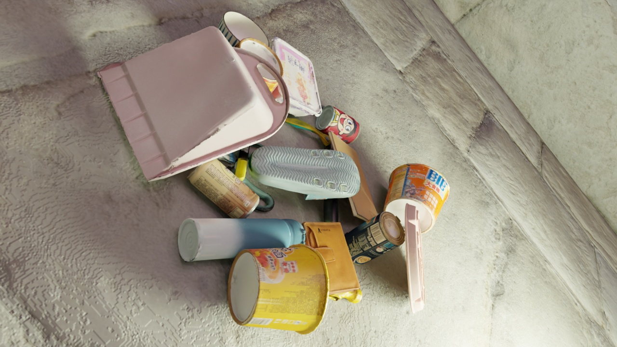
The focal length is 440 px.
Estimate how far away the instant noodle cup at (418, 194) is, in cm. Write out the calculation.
Opposite edges: (433, 168), (403, 226)
Physical size ≈ 15.7 cm
Size in pixels = √((433 − 403)² + (226 − 168)²) = 65 px
Distance from the camera = focal length × physical size / size in pixels = 440 × 15.7 / 65 = 106.3 cm
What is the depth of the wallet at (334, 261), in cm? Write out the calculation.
Opposite edges: (319, 222), (341, 294)
Physical size ≈ 13.7 cm
Size in pixels = √((341 − 319)² + (294 − 222)²) = 75 px
Distance from the camera = focal length × physical size / size in pixels = 440 × 13.7 / 75 = 80.4 cm
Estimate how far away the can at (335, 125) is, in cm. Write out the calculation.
Opposite edges: (319, 114), (357, 137)
Physical size ≈ 10.6 cm
Size in pixels = √((357 − 319)² + (137 − 114)²) = 44 px
Distance from the camera = focal length × physical size / size in pixels = 440 × 10.6 / 44 = 106.0 cm
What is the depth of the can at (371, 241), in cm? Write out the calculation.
Opposite edges: (348, 250), (401, 224)
Physical size ≈ 11.9 cm
Size in pixels = √((401 − 348)² + (250 − 224)²) = 59 px
Distance from the camera = focal length × physical size / size in pixels = 440 × 11.9 / 59 = 88.7 cm
